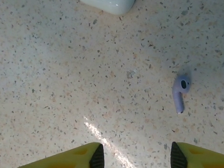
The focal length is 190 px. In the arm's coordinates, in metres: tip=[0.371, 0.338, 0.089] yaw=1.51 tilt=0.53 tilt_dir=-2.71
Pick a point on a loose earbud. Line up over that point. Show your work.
Loose earbud: pixel (180, 93)
Spot straight below the gripper: (159, 121)
Error right in the picture ≈ 0.018 m
Error up in the picture ≈ 0.025 m
Picture right, in the arm's axes = (cos(yaw), sin(yaw)) = (cos(1.51), sin(1.51)) = (0.061, 0.998)
Picture up, in the arm's axes = (-sin(yaw), cos(yaw)) = (-0.998, 0.061)
Move = error right × picture right + error up × picture up = 0.018 × (0.061, 0.998) + 0.025 × (-0.998, 0.061) = (-0.024, 0.019) m
Goal = tip + move = (0.371, 0.338) + (-0.024, 0.019) = (0.347, 0.357) m
Length of the move = √((-0.024)² + 0.019²) = 0.031 m
Lined up before the move (within 0.02 m)? 0.031 ≥ 0.02, so no
